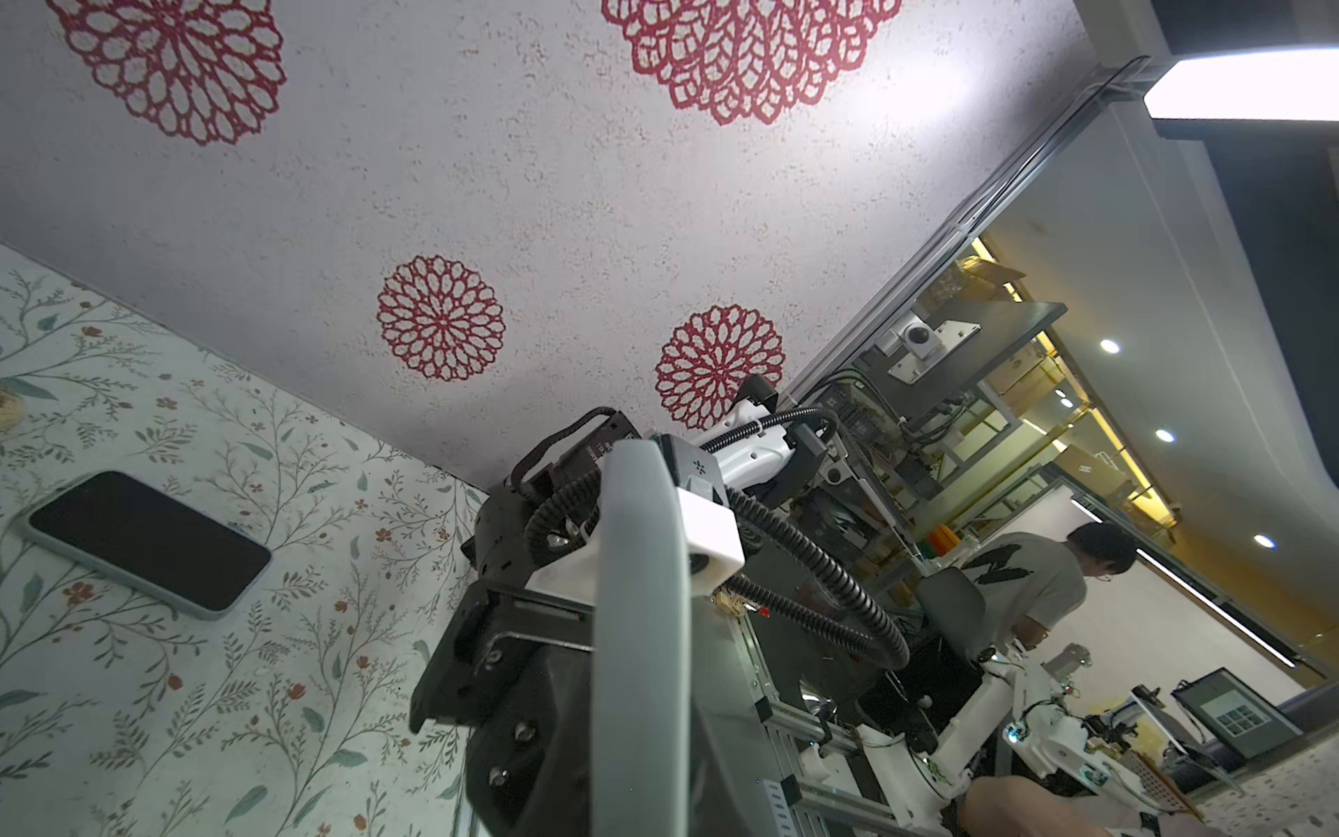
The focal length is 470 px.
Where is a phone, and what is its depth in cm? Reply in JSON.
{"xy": [109, 521], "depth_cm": 37.8}
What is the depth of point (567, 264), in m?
0.644
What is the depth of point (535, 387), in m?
0.716
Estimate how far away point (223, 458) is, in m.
0.489
